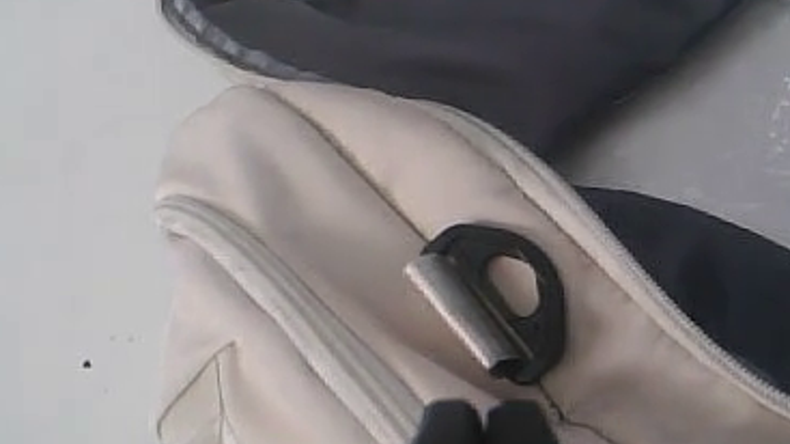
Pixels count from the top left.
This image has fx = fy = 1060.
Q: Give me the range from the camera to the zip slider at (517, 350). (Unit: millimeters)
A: 264 mm
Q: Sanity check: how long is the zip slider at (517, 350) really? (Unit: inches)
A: 1.8 in
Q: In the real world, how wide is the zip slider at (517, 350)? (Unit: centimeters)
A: 3.1 cm
